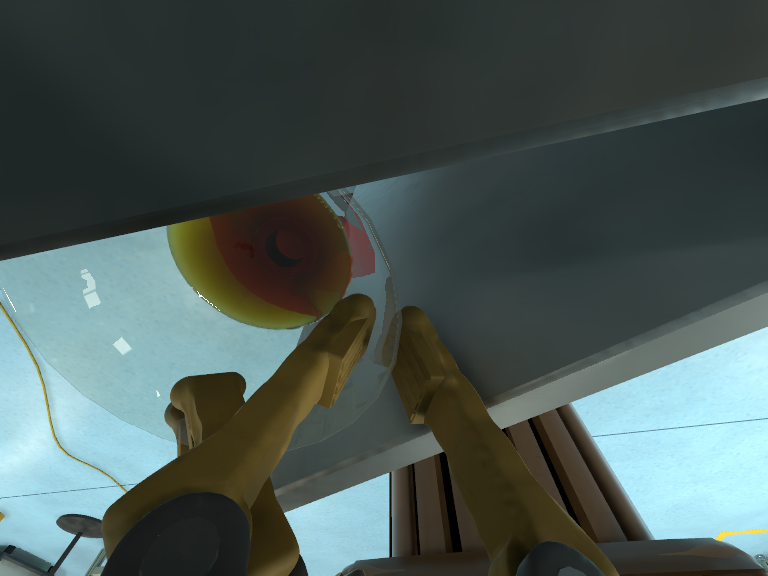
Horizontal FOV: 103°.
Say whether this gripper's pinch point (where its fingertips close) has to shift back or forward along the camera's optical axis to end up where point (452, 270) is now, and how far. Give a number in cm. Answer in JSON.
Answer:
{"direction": "forward", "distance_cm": 5.4}

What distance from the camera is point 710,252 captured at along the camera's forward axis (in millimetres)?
99

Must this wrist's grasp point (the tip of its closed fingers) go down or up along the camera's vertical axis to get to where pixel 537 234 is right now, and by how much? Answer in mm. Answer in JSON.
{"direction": "up", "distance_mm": 46}

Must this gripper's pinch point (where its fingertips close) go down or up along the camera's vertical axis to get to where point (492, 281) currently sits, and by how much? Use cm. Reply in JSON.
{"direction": "up", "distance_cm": 2.1}

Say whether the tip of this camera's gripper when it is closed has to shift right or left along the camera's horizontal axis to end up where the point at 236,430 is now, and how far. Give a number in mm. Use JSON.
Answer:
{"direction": "left", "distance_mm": 29}

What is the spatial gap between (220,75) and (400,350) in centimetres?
9.9

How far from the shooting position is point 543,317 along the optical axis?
0.397ft

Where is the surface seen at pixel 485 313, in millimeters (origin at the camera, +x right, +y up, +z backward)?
(47, -12, -143)

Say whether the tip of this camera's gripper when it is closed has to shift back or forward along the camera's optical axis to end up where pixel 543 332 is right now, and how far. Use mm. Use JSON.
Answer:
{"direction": "back", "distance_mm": 19}

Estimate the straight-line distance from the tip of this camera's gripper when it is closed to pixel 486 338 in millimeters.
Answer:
47

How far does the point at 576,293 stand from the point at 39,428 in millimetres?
2264

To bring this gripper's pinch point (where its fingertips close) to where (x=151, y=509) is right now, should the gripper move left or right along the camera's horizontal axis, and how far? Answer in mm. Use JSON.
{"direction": "left", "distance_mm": 35}

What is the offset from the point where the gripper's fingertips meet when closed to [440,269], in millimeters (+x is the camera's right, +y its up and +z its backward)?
(39, 29, -64)

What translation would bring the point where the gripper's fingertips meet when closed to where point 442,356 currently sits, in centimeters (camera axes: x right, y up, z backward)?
(2.3, -0.7, 2.5)

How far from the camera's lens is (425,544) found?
0.278 meters

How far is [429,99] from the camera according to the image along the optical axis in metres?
0.038

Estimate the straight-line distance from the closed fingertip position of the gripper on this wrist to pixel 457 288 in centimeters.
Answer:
6.0

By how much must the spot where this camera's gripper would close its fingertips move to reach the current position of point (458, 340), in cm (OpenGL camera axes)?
(3.7, -0.7, -0.7)

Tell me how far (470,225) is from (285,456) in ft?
0.599

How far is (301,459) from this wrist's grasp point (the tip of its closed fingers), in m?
0.079
